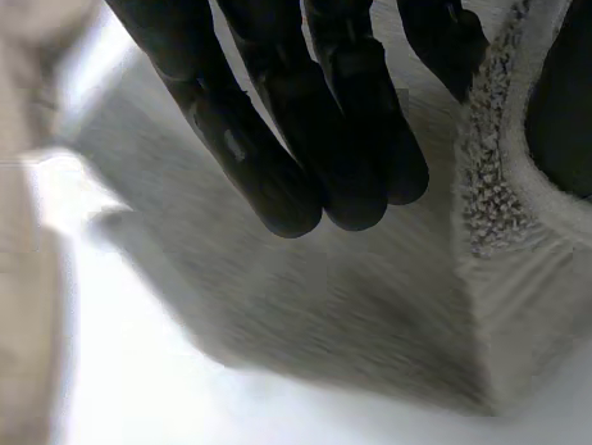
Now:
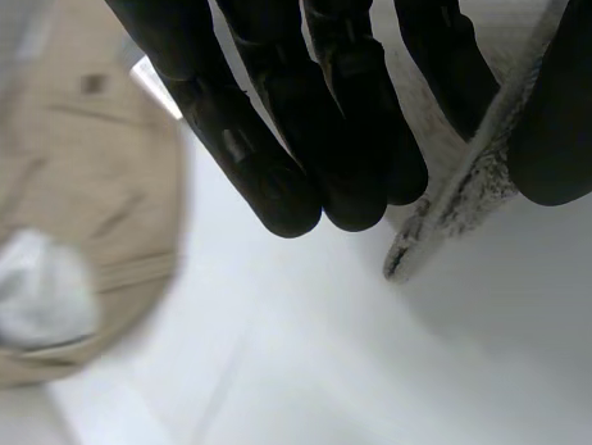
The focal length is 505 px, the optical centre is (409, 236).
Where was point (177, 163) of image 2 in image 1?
[52, 318]
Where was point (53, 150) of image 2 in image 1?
out of view
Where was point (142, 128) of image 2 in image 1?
[11, 274]
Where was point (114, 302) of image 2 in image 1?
out of view
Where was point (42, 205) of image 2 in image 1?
out of view
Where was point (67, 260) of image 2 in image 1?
out of view
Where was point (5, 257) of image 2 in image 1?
out of view
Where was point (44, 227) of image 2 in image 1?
out of view
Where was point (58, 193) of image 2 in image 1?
out of view
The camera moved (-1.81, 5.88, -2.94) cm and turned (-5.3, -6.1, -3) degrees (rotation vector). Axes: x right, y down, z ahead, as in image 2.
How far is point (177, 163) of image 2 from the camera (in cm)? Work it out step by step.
Match in image 1: (52, 318)
Lens distortion: small
With the camera's turn undone = (52, 318) rotated by (5.3, 6.1, 3) degrees = (128, 251)
Shift in y = 251 - 163 = 88 px
Pixels from centre = 251 - 236 = 15 px
Depth = (focal length × move down - pixels from centre × move ahead) / shift = (505 × 5.88 - 15 × (-2.94)) / 88 = (2969.4 - (-44.1)) / 88 = 3013.5 / 88 = 34.2 cm
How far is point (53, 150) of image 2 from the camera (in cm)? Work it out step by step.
Match in image 1: out of view, so can't triangulate
Estimated depth ≈ 39.4 cm
